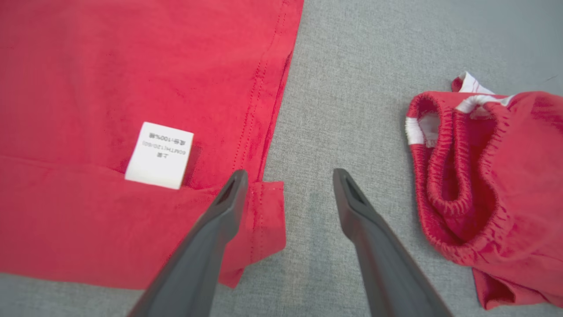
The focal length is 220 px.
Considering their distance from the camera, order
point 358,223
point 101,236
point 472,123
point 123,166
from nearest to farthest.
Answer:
point 358,223, point 101,236, point 123,166, point 472,123

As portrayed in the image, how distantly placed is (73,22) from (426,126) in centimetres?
26.4

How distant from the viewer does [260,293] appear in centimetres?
12.9

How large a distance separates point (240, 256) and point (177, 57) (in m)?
0.141

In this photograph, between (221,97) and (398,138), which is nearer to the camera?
(221,97)

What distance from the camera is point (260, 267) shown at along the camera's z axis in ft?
0.432

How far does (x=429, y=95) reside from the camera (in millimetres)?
154

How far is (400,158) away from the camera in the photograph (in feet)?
0.548

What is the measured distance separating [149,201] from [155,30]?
12.8 centimetres

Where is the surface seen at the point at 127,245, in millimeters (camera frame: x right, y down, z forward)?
(-75, 42, 103)

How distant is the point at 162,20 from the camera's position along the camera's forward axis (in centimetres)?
15.9

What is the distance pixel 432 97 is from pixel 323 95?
0.077 metres

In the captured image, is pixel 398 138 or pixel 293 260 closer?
pixel 293 260

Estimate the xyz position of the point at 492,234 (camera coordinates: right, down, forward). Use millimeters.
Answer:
(125, 44, 122)

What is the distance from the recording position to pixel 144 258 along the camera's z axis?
0.104m

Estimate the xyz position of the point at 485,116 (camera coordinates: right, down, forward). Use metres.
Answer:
(0.141, -0.029, 0.144)

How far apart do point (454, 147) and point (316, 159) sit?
0.318ft

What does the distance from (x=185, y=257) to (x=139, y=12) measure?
184 mm

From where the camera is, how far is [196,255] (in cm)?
6.5

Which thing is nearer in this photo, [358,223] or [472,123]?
[358,223]

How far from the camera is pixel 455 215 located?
0.138 m

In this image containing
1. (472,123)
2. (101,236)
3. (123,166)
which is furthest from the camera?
(472,123)

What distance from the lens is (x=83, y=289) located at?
114 millimetres
